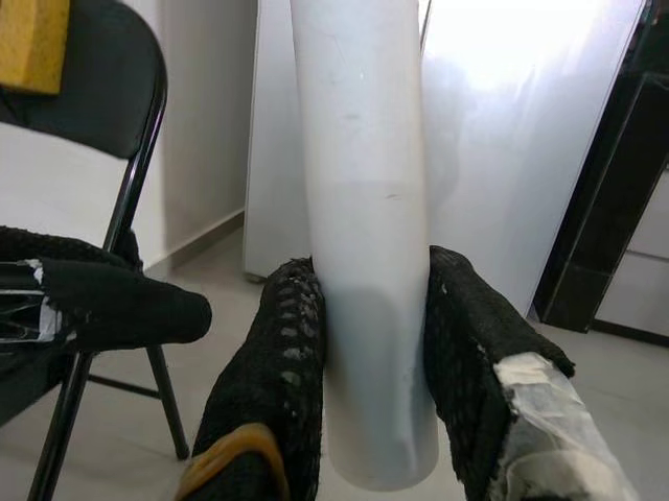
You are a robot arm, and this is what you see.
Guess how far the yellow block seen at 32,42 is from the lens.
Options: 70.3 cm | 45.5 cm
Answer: 45.5 cm
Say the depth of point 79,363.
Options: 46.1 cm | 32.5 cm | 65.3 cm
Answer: 46.1 cm
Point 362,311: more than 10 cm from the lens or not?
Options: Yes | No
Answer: No
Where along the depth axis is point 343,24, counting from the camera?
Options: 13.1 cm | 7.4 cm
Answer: 7.4 cm
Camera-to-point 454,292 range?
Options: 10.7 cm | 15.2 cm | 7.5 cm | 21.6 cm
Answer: 7.5 cm
